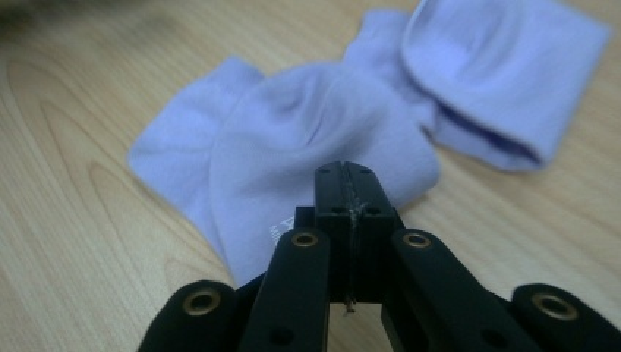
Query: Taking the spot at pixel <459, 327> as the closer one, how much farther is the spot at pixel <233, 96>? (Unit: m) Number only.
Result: 0.098
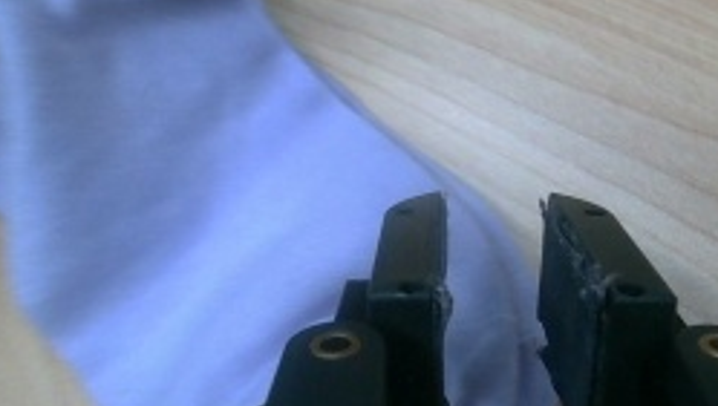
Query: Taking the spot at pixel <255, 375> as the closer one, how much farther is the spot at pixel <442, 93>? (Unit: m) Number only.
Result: 0.038
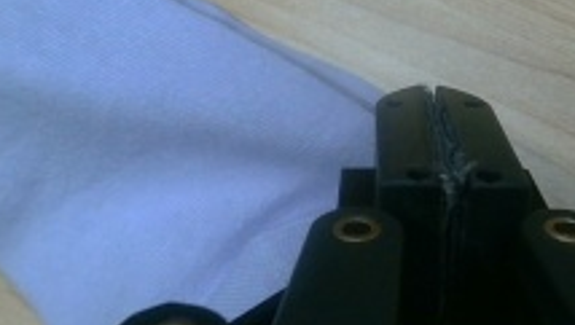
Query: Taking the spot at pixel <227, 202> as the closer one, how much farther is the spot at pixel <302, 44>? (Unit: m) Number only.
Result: 0.031
